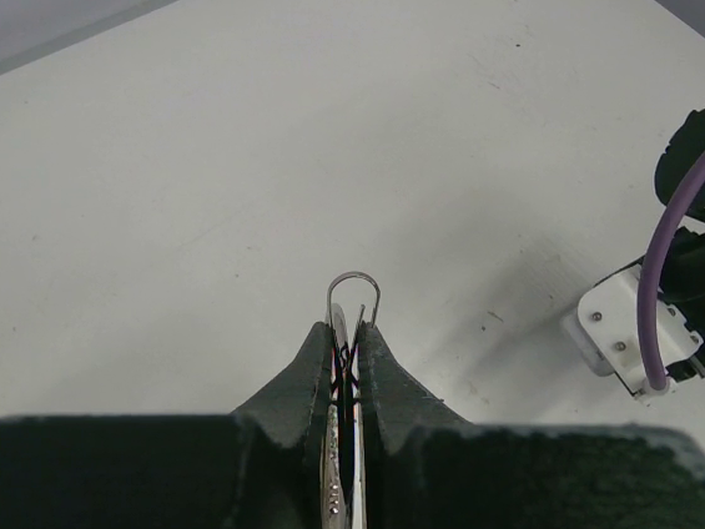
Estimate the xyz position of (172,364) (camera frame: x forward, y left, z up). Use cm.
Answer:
(37.1, 13.7, -7.7)

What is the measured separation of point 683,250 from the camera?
1.003 ft

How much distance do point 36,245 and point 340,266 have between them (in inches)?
9.85

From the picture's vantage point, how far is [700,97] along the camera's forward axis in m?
0.562

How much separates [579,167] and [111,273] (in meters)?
0.452

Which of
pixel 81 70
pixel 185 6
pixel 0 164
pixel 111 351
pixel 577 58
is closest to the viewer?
pixel 111 351

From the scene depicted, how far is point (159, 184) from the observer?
434 millimetres

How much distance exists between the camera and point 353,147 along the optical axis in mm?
474

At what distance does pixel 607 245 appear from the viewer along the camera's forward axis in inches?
18.19

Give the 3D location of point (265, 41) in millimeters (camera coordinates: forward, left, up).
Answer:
(519, 93, 236)

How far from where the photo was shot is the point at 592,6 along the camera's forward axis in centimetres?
60.8

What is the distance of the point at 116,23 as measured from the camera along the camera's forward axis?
0.510 metres

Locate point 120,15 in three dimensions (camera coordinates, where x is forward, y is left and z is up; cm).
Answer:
(51.5, 24.5, 26.3)

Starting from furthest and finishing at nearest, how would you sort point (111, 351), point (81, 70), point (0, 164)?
point (81, 70) → point (0, 164) → point (111, 351)

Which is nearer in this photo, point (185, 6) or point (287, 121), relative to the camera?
point (287, 121)

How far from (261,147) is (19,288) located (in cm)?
23.4

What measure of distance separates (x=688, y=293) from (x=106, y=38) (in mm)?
556

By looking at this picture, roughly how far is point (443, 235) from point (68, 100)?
14.76 inches

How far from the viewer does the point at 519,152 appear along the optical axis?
49.6cm

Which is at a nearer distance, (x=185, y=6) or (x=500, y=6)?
(x=185, y=6)

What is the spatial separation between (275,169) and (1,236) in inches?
9.18

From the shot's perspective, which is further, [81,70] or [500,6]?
[500,6]

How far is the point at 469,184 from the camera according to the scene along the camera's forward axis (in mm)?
473
